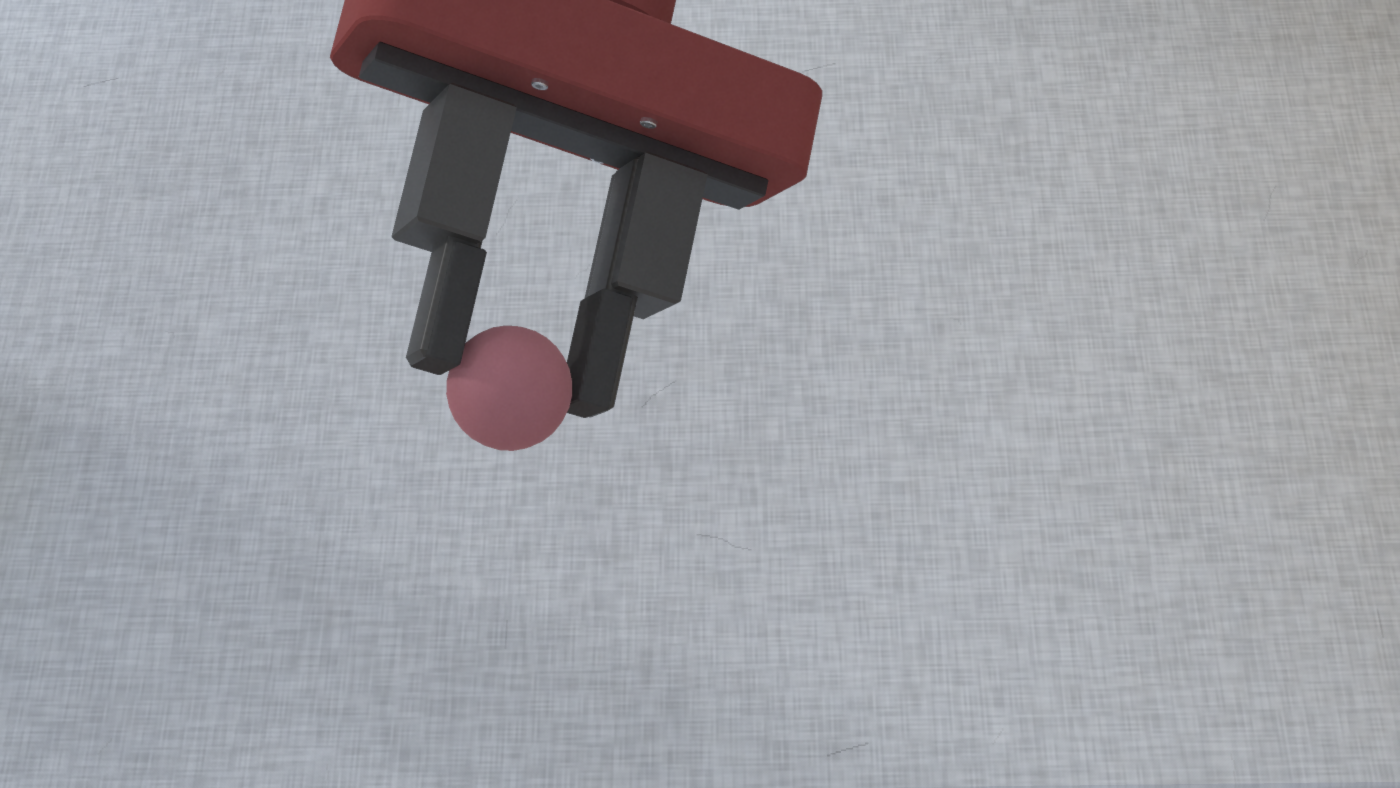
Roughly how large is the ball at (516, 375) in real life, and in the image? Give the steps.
Physical size ≈ 3.4 cm
Edges: (478, 441), (541, 335)
Size in the image = √((541 − 478)² + (441 − 335)²) = 123 px
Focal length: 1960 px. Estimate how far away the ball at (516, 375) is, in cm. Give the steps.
Distance from the camera = focal length × physical size / size in the image = 1960 × 3.4 / 123 = 54.2 cm
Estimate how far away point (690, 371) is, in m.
0.78
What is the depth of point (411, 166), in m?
0.57
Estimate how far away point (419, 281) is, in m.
0.81
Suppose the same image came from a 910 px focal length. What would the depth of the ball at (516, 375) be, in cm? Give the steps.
Distance from the camera = focal length × physical size / size in the image = 910 × 3.4 / 123 = 25.2 cm
